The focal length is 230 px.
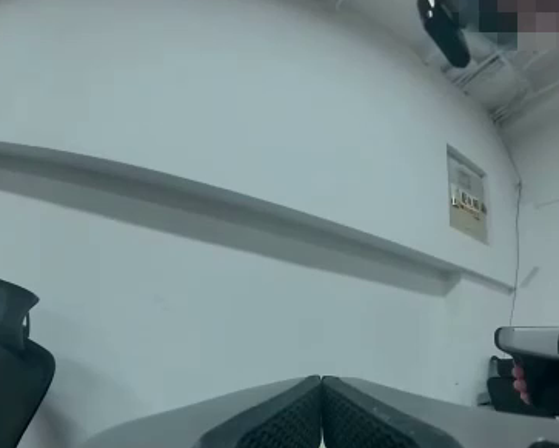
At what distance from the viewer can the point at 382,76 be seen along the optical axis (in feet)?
3.894

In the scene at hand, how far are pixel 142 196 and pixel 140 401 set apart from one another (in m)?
0.780

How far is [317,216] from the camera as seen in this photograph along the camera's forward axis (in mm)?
835

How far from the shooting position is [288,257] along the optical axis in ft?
3.033

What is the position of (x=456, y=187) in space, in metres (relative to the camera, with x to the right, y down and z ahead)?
(1.032, -0.261, 1.152)

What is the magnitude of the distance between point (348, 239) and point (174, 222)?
708 millimetres

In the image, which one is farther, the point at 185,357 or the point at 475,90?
the point at 475,90

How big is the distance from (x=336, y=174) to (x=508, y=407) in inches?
58.69

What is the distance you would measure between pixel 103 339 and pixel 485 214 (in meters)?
2.104

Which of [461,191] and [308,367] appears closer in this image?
[308,367]

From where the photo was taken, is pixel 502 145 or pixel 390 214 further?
pixel 502 145

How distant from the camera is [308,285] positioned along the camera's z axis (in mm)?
907

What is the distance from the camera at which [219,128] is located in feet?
2.790

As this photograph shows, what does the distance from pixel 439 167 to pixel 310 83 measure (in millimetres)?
798

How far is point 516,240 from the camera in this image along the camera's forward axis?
1.176 metres

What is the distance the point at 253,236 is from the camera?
3.020 feet

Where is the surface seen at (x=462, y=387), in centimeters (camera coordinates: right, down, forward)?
(103.3, 90.6, 85.7)

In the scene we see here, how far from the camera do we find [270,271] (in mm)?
895

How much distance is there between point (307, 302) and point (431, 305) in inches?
28.35

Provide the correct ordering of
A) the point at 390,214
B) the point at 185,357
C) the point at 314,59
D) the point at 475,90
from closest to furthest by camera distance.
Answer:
the point at 185,357
the point at 390,214
the point at 314,59
the point at 475,90

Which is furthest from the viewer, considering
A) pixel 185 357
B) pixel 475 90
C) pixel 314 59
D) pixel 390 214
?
pixel 475 90

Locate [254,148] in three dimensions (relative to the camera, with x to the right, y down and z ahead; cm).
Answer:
(-9.2, -27.6, 85.6)

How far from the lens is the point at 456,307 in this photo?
0.974 m
